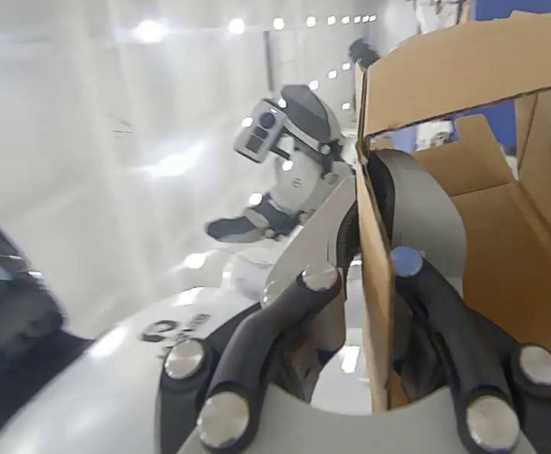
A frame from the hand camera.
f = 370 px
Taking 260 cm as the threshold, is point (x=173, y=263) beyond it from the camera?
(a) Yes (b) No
(a) Yes
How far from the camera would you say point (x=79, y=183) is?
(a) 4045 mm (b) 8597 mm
(a) 4045 mm
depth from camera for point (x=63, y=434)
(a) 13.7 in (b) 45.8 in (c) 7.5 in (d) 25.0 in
(a) 13.7 in
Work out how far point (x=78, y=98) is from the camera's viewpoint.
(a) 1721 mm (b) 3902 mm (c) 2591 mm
(b) 3902 mm
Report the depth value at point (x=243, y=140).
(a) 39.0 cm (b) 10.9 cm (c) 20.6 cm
(a) 39.0 cm
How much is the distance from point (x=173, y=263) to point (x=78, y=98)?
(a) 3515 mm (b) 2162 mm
(b) 2162 mm
